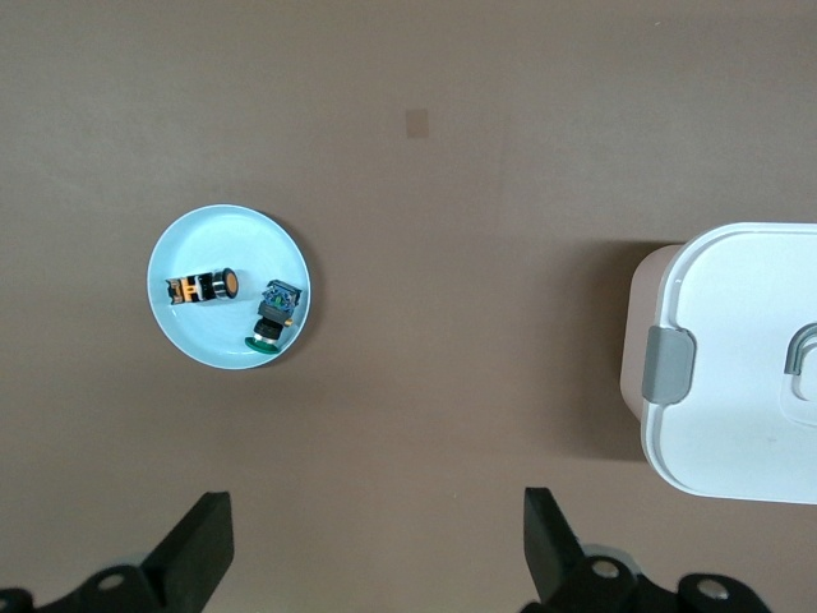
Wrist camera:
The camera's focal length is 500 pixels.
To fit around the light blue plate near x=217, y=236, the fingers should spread 7.3 inches.
